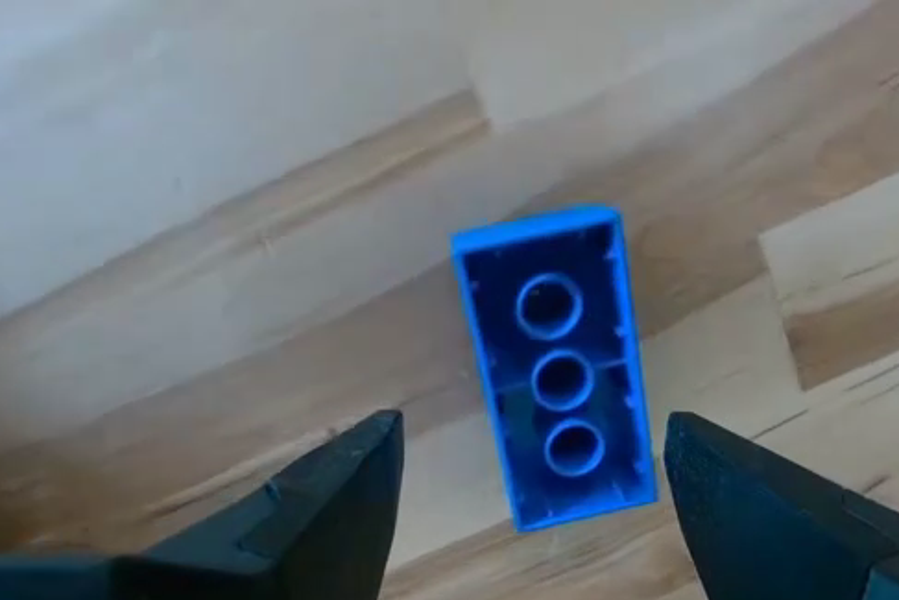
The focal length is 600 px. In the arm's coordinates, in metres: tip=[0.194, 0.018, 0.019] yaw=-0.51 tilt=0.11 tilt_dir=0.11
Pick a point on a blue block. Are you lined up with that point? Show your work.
Blue block: at (554, 366)
Where the gripper would land: (538, 420)
Offset right in the picture ≈ 0.003 m
Offset up in the picture ≈ 0.011 m
Picture right, in the arm's axes = (cos(yaw), sin(yaw)) = (cos(-0.51), sin(-0.51)) = (0.873, -0.488)
Picture up, in the arm's axes = (-sin(yaw), cos(yaw)) = (0.488, 0.873)
Move = offset right * picture right + offset up * picture up = 0.003 * (0.873, -0.488) + 0.011 * (0.488, 0.873) = (0.008, 0.008) m
New position = tip + move = (0.194, 0.018) + (0.008, 0.008) = (0.202, 0.026) m
Length of the move = sqrt(0.008^2 + 0.008^2) = 0.011 m
Lined up (within 0.02 m)? 0.011 < 0.02, so yes
